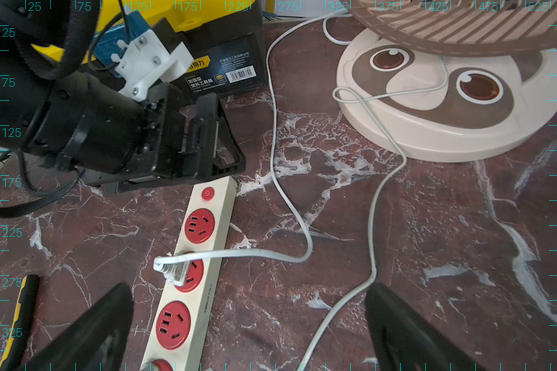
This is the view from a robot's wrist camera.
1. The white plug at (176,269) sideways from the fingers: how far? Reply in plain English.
Probably 2.8 inches left.
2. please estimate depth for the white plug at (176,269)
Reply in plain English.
That's 9.3 inches.
